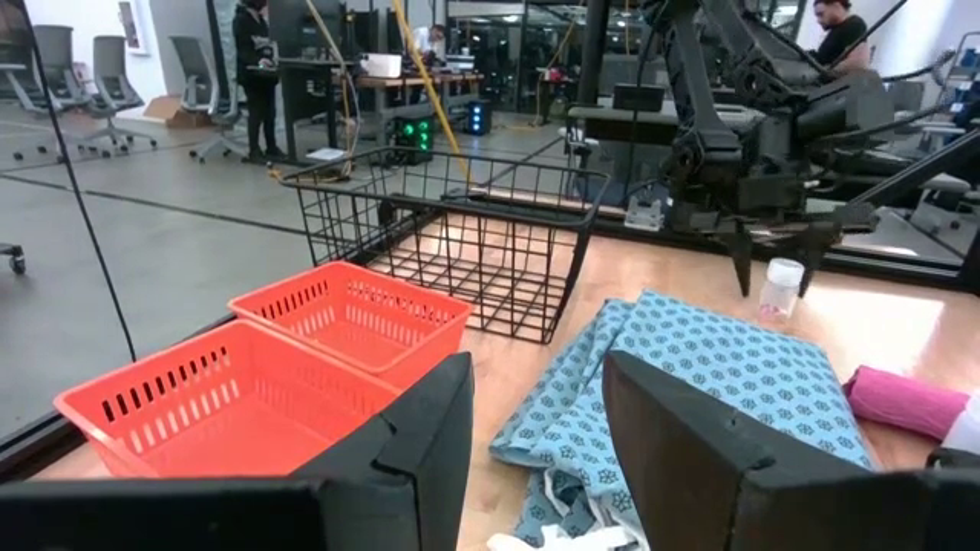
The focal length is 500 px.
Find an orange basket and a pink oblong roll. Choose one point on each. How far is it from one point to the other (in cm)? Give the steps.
Orange basket: at (236, 404), depth ≈ 35.9 cm
Pink oblong roll: at (893, 400), depth ≈ 36.8 cm
Gap across the image ≈ 48.7 cm
Depth gap = 36.8 − 35.9 = 0.9 cm
Straight-line distance = √(gap across the image² + depth gap²) = √(48.7² + 0.9²) = 48.7 cm
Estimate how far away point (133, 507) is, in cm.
3.5
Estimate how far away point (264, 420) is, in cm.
34.6
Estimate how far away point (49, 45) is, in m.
3.670
